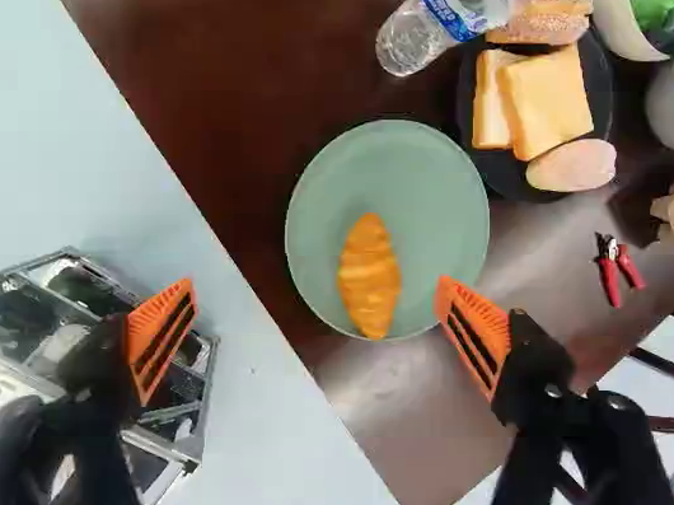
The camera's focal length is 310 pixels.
If this photo were printed on thin paper and viewed from the front, which side would the black plate at (598, 87) be on, left or right?
Right
Would you be wrong to say the black plate at (598, 87) is in neither the centre nor the right of the picture?
Yes
